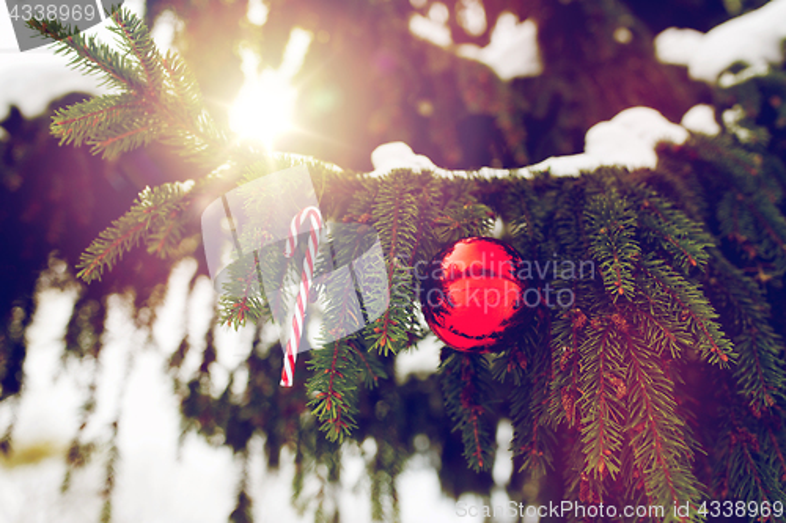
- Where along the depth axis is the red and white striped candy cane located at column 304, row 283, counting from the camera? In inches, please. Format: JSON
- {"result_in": 12.2}
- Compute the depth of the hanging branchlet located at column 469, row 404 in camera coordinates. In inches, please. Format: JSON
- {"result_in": 13.8}
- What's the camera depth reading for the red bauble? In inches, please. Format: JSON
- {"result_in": 11.5}
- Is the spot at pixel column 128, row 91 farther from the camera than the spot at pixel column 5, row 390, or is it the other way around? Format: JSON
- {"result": "spot at pixel column 5, row 390"}
